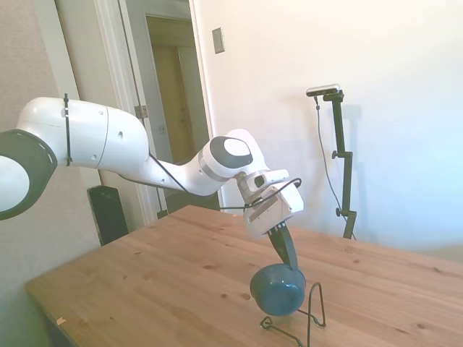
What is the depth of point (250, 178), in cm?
64.4
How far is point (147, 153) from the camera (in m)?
0.523
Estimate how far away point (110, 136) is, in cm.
45.2
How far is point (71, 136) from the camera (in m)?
0.423
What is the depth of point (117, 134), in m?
0.459
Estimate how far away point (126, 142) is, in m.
0.469
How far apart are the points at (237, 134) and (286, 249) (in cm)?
28.8
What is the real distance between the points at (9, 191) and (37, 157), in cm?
5.4
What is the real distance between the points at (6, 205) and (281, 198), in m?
0.441
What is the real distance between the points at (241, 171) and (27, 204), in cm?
40.5
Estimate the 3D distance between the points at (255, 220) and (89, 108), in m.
0.424
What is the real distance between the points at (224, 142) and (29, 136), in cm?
34.5
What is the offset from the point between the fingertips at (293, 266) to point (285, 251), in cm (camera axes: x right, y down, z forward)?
-1.7, -3.3, -0.2
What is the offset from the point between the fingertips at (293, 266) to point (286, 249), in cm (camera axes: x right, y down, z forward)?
-1.4, -3.6, -0.3
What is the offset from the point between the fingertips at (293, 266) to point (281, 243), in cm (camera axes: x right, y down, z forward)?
-2.5, -4.8, 0.7
